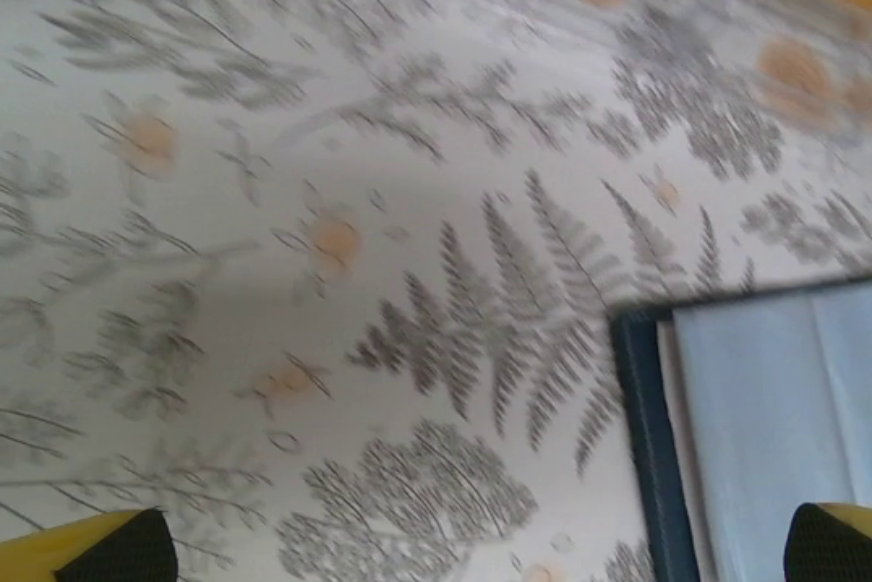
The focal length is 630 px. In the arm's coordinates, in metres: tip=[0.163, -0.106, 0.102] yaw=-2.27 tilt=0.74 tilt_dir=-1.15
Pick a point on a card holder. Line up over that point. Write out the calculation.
Card holder: pixel (819, 419)
Where the gripper would land: (355, 488)
Offset right in the image: about 0.165 m
Offset up in the image: about 0.018 m
Image right, in the arm's axes = (cos(yaw), sin(yaw)) = (cos(-2.27), sin(-2.27)) = (-0.644, -0.765)
Image up, in the arm's axes = (-sin(yaw), cos(yaw)) = (0.765, -0.644)
Move = offset right * image right + offset up * image up = 0.165 * (-0.644, -0.765) + 0.018 * (0.765, -0.644) = (-0.092, -0.138) m
New position = tip + move = (0.163, -0.106) + (-0.092, -0.138) = (0.071, -0.244) m
Length of the move = sqrt((-0.092)^2 + (-0.138)^2) = 0.166 m
Lined up before the move (within 0.02 m)? 0.166 >= 0.02, so no
